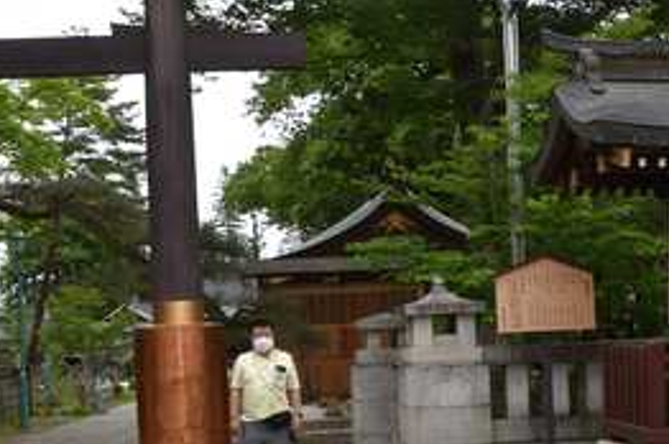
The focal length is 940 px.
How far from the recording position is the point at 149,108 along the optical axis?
11.1 meters

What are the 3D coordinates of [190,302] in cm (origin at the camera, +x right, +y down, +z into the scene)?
(-162, 91, 1058)

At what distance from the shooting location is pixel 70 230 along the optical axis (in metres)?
22.7

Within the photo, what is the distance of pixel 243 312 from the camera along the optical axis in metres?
16.0

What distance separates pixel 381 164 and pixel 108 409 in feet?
51.7

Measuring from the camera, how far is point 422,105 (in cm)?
1807

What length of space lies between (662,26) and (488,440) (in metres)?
10.5

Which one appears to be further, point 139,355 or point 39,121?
point 39,121

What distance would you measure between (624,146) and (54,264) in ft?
65.4

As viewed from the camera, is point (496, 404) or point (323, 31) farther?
point (323, 31)

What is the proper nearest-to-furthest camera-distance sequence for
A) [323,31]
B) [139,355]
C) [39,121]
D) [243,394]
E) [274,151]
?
[243,394] < [139,355] < [323,31] < [39,121] < [274,151]

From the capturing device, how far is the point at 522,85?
11255mm

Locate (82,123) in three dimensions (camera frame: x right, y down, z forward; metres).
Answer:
(-9.24, -3.59, 35.16)

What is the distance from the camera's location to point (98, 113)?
29694mm

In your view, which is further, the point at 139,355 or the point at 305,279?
the point at 305,279

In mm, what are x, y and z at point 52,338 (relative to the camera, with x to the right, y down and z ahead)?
(-9594, 3986, 32247)

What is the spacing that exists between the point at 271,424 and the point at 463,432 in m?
1.90

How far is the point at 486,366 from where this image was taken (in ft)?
30.3

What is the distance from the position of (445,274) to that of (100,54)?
490cm

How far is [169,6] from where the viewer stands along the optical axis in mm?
11177

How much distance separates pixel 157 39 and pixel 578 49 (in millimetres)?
4834

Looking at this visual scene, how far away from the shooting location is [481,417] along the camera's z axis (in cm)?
918

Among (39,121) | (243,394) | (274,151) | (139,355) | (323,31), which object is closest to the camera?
(243,394)
